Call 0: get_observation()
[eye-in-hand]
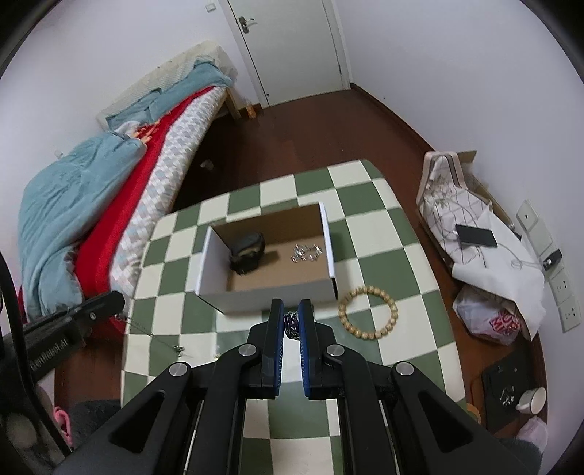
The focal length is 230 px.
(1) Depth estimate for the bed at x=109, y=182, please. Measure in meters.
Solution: 0.611 m.
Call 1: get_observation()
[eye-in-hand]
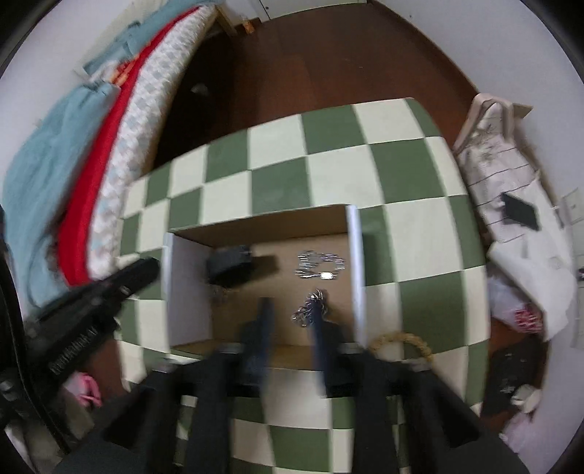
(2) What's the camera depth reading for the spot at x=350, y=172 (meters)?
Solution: 0.239 m.
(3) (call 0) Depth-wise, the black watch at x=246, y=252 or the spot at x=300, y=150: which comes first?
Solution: The black watch at x=246, y=252.
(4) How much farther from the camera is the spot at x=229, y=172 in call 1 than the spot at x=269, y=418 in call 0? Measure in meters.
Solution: 0.062 m.
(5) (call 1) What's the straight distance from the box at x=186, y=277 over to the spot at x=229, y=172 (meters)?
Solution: 0.155 m.
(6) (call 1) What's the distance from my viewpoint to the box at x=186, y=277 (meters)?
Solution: 0.226 m.
